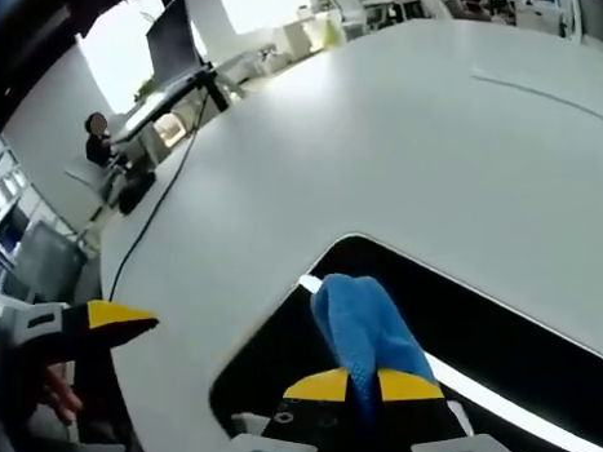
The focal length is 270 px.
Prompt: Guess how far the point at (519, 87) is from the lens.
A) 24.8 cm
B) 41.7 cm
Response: A

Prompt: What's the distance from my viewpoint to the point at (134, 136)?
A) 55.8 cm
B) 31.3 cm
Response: A

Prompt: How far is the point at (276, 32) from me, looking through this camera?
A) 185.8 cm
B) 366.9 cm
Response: B

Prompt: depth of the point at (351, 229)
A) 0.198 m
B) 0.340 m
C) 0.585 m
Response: A

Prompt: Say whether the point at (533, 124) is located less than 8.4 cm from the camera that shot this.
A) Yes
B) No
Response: B

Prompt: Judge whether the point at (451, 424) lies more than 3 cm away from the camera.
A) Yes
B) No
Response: A

